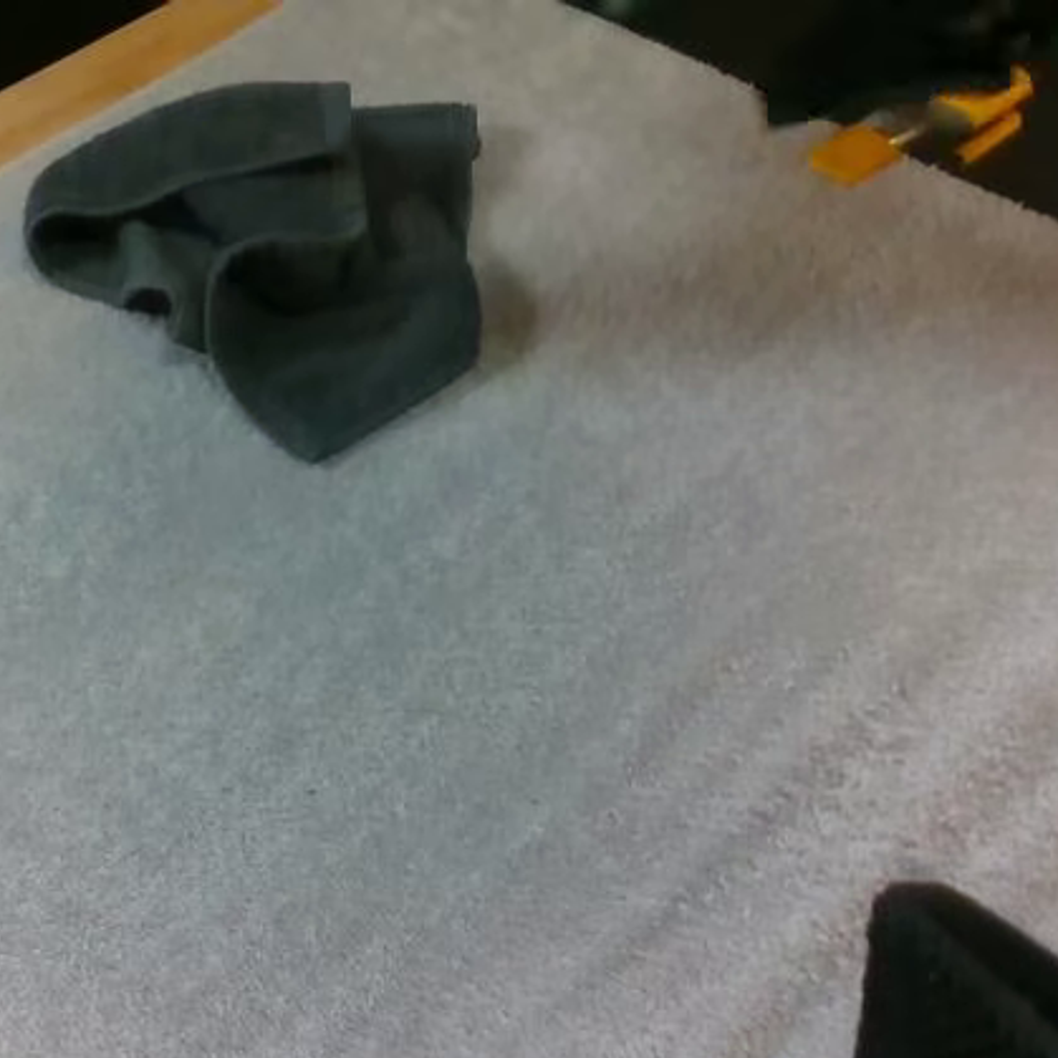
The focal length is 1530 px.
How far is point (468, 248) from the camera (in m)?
0.649
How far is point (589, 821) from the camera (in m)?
0.470
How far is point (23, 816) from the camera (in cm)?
48.0
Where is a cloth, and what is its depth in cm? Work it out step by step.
Pixel: (291, 225)
Opposite edges: (46, 272), (473, 272)
Size in the image = 473 - 46 = 427 px
Physical size: about 17.6 cm
Depth = focal length * physical size / size in the image = 1530 * 17.6 / 427 = 63.1 cm
